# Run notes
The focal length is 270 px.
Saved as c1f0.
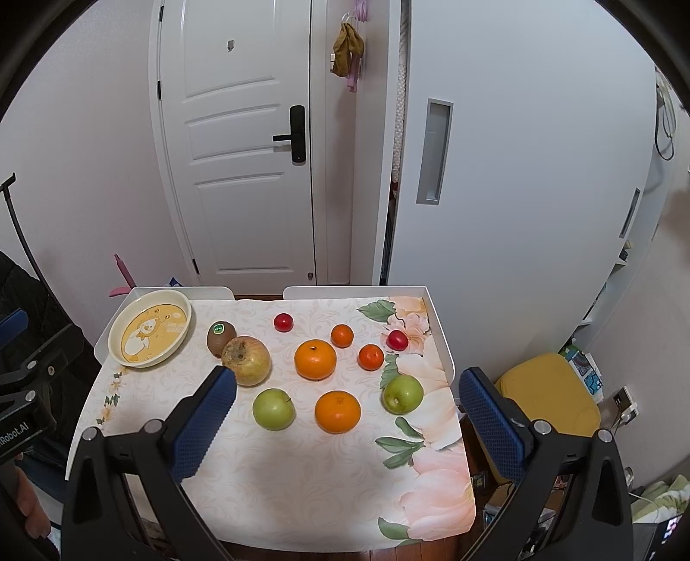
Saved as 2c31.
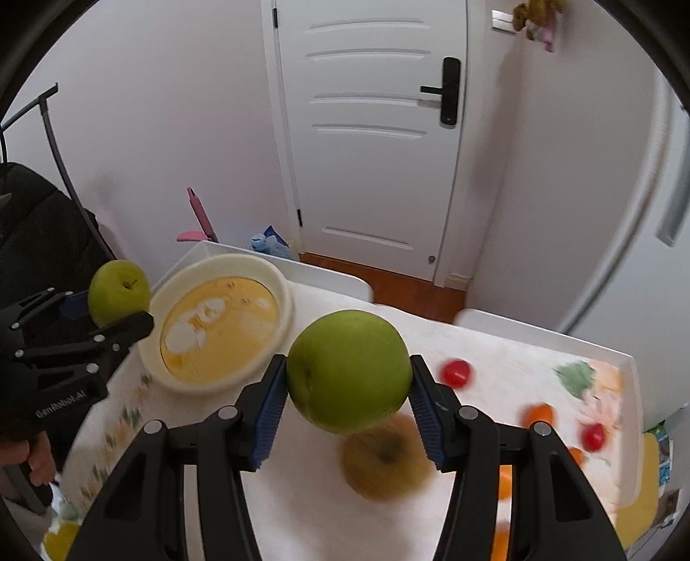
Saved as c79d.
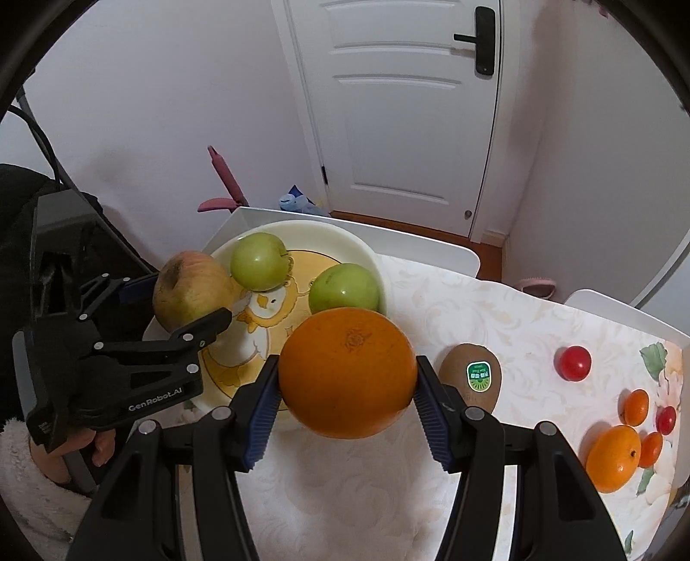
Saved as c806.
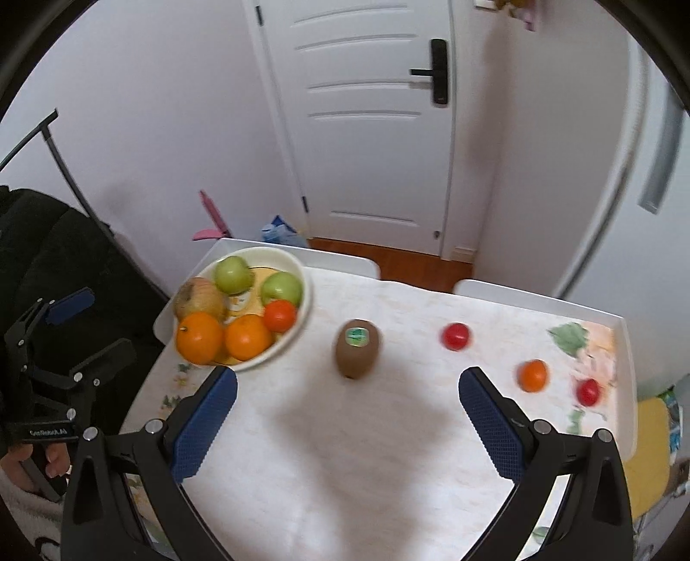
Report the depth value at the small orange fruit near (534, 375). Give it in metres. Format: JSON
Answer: {"estimate_m": 0.214}
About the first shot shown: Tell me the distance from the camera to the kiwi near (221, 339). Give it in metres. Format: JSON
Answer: {"estimate_m": 0.383}
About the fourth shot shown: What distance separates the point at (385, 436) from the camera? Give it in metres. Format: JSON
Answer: {"estimate_m": 0.229}
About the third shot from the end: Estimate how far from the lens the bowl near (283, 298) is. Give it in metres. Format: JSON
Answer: {"estimate_m": 0.280}
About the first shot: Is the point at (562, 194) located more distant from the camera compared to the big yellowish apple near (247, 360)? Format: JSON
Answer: {"estimate": true}
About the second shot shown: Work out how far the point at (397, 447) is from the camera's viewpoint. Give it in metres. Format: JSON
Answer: {"estimate_m": 0.148}
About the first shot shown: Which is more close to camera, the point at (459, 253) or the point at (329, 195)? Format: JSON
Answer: {"estimate": "point at (459, 253)"}
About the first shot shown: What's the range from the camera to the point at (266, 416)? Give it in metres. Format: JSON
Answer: {"estimate_m": 0.285}
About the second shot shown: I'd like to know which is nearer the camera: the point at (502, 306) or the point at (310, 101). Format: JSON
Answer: {"estimate": "point at (502, 306)"}
